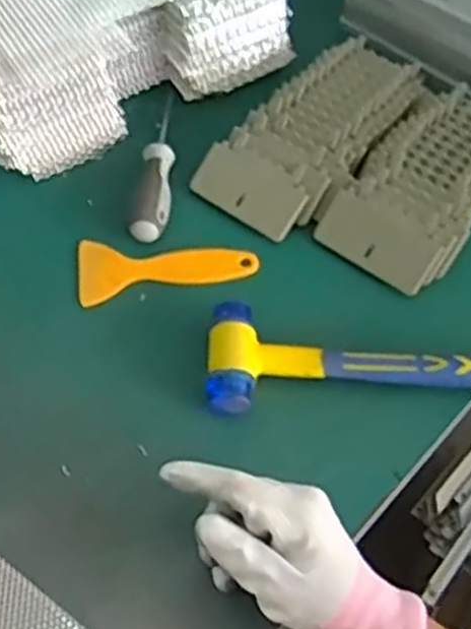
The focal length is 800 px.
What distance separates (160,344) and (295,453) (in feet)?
0.39

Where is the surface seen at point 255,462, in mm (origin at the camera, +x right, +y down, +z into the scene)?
(12, 96, 513)

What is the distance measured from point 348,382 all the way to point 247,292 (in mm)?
106

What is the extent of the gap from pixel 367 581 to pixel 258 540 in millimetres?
67

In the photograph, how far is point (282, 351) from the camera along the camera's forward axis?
52.5 centimetres

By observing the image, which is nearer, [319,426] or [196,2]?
[319,426]

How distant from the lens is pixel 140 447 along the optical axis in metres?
0.51

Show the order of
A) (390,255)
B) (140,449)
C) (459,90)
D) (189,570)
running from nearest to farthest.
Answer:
(189,570), (140,449), (390,255), (459,90)

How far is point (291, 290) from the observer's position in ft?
1.93

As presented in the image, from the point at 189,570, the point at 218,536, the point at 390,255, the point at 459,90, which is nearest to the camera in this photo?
the point at 218,536

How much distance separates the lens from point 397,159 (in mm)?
604

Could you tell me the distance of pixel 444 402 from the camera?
53.3cm

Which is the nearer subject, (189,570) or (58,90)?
(189,570)

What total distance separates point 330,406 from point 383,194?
0.16 m

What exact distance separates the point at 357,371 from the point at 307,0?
0.34 metres

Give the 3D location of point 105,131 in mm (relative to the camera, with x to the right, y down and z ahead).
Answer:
(-104, -144, 635)

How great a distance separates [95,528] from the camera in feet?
1.55

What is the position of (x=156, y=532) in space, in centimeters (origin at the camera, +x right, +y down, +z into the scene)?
(-4.8, 13.2, 47.4)

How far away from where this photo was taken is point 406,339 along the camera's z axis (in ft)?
1.86

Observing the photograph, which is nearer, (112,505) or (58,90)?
(112,505)

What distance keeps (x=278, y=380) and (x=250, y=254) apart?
110 mm

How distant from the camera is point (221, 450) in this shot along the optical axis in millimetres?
511

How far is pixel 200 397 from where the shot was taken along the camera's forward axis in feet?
1.73
